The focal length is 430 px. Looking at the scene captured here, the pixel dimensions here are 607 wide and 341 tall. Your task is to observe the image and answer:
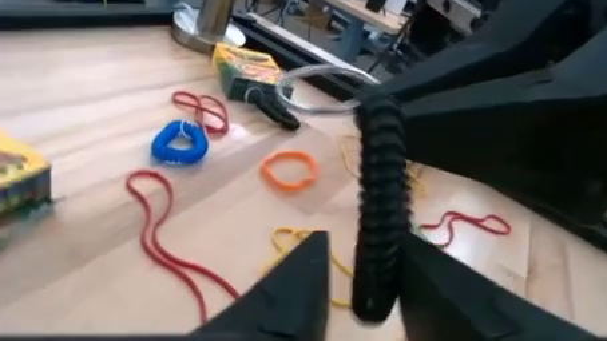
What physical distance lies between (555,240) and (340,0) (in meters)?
1.484

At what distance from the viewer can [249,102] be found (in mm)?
478

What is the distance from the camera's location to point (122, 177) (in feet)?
1.017

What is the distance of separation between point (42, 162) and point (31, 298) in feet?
0.266

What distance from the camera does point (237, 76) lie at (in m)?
0.465

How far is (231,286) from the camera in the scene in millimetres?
260

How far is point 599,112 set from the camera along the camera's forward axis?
0.115 metres

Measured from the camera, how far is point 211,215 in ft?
1.011

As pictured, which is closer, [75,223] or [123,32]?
[75,223]

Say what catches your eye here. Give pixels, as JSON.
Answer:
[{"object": "black coiled band", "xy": [377, 209]}]

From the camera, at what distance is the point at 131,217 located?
28.0 cm

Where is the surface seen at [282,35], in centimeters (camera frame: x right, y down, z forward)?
(-3.3, -21.9, 70.9)

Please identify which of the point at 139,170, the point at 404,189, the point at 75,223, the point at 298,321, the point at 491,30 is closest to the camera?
the point at 298,321

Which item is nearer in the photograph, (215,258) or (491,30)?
(491,30)

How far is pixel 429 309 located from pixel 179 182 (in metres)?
0.274

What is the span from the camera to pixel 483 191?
50.9cm

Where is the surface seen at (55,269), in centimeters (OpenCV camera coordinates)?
(-12.9, 5.2, 23.0)

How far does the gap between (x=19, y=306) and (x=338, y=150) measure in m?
0.324
